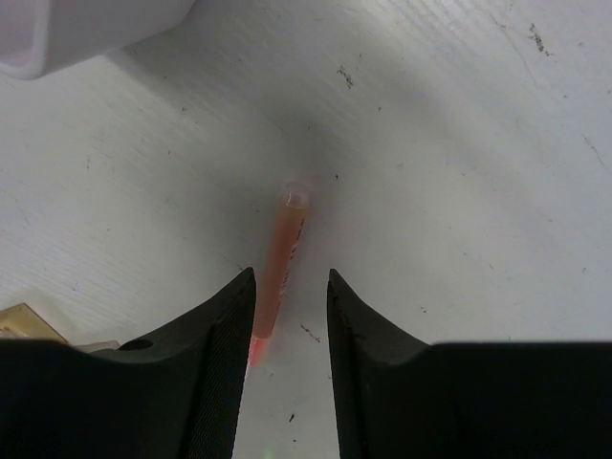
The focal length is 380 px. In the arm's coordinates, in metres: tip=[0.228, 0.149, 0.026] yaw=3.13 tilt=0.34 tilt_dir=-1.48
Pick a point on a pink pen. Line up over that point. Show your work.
Pink pen: pixel (294, 209)
Going straight down, the gripper lands at: (292, 260)
Offset right in the picture ≈ 0.001 m
Offset up in the picture ≈ 0.025 m
Picture right, in the arm's axes = (cos(yaw), sin(yaw)) = (cos(3.13), sin(3.13)) = (-1.000, 0.012)
Picture up, in the arm's axes = (-sin(yaw), cos(yaw)) = (-0.012, -1.000)
Move = offset right × picture right + offset up × picture up = 0.001 × (-1.000, 0.012) + 0.025 × (-0.012, -1.000) = (-0.001, -0.025) m
Target = tip + move = (0.228, 0.149) + (-0.001, -0.025) = (0.227, 0.124) m
Length of the move = √((-0.001)² + (-0.025)²) = 0.025 m
Lined up already (within 0.02 m)? 0.025 ≥ 0.02, so no
